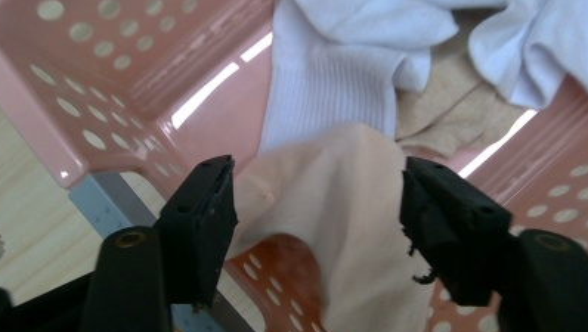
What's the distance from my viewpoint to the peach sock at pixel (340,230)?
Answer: Maybe 0.128 m.
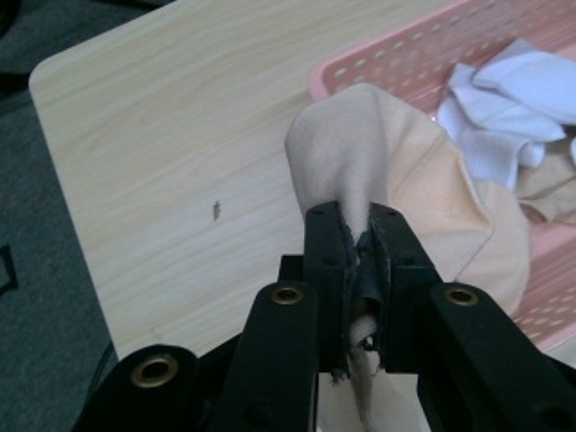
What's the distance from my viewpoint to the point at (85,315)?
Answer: Maybe 0.964 m.
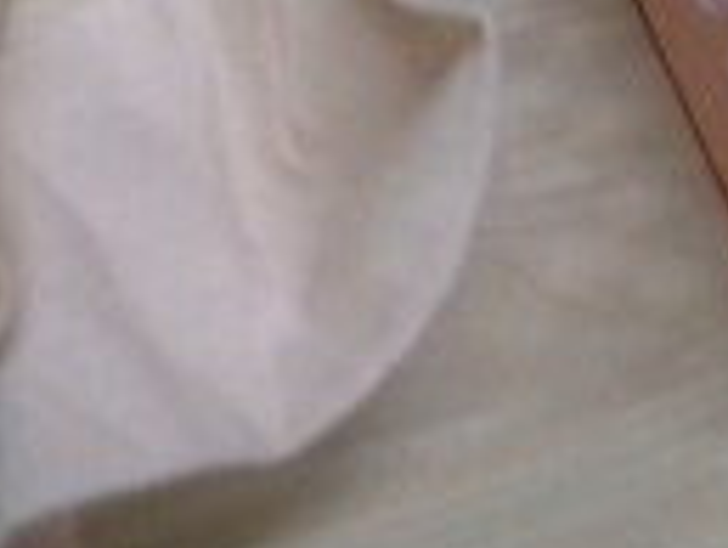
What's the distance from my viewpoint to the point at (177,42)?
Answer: Maybe 0.210 m.
